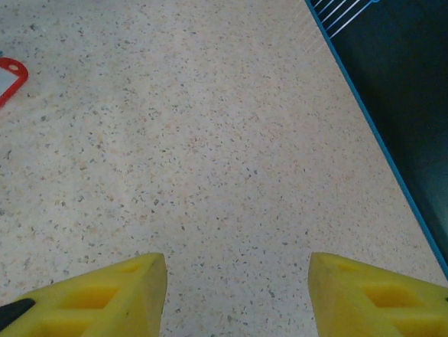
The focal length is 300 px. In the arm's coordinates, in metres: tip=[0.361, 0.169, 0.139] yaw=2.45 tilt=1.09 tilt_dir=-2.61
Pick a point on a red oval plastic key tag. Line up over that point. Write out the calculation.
Red oval plastic key tag: pixel (6, 73)
Going straight down, the gripper lands at: (124, 298)
Gap right in the picture ~ -0.106 m
Gap up in the picture ~ 0.136 m
Picture right, in the arm's axes = (cos(yaw), sin(yaw)) = (cos(2.45), sin(2.45)) = (-0.770, 0.638)
Picture up, in the arm's axes = (-sin(yaw), cos(yaw)) = (-0.638, -0.770)
Move = gap right * picture right + gap up * picture up = -0.106 * (-0.770, 0.638) + 0.136 * (-0.638, -0.770) = (-0.005, -0.172) m
Goal = tip + move = (0.361, 0.169) + (-0.005, -0.172) = (0.356, -0.003) m
Length of the move = sqrt((-0.005)**2 + (-0.172)**2) = 0.172 m
Lined up before moving (within 0.02 m)? 0.172 >= 0.02, so no
